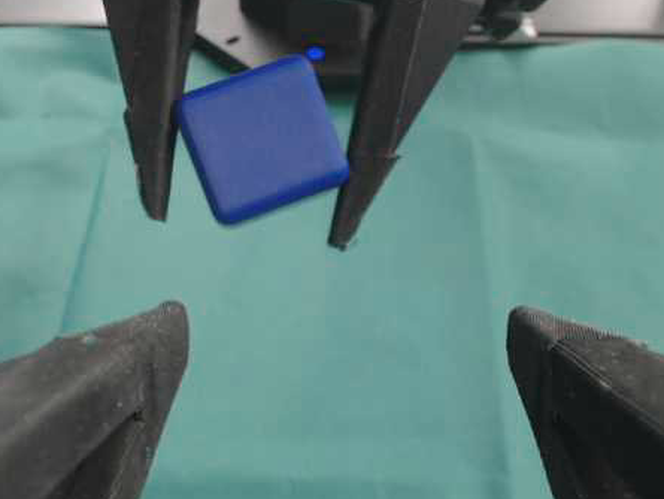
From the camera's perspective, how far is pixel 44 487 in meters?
0.104

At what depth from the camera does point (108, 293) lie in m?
0.534

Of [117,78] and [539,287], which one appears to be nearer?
[539,287]

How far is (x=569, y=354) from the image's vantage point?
0.133 metres

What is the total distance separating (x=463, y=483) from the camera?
1.499ft

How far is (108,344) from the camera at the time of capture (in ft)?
0.439

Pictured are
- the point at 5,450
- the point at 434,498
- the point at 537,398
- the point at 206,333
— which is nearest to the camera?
the point at 5,450

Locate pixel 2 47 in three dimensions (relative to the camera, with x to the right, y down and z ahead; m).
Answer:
(-0.231, -0.142, 0.670)

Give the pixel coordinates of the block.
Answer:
[263, 139]

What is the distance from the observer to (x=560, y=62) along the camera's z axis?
26.21 inches

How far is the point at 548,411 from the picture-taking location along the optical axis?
5.67 inches

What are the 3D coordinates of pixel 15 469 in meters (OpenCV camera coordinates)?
(-0.032, 0.022, 0.096)

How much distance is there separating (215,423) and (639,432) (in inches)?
15.24

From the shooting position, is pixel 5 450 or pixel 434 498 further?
pixel 434 498

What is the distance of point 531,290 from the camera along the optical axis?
1.775 ft

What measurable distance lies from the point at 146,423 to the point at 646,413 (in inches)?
2.93

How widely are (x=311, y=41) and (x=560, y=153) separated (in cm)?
18.5

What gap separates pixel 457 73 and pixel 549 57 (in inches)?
2.62
